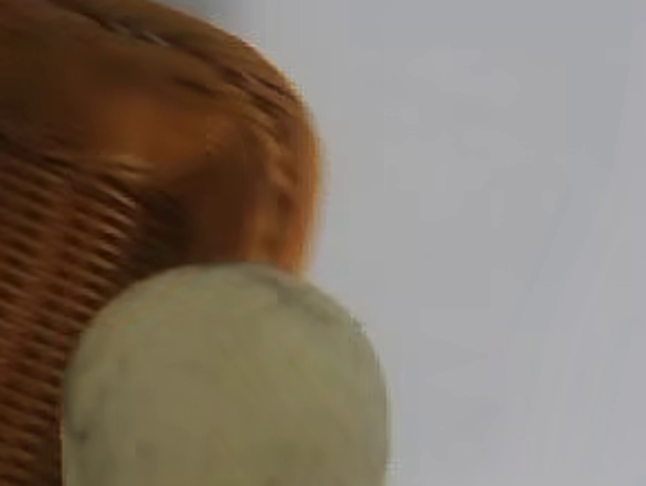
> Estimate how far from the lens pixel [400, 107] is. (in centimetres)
~35.4 cm
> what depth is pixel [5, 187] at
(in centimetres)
~33.3 cm
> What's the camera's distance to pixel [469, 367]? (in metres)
~0.343 m
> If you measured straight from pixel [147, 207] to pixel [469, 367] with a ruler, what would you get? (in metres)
~0.107 m
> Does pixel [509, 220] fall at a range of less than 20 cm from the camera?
no
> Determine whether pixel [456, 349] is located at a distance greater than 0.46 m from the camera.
no
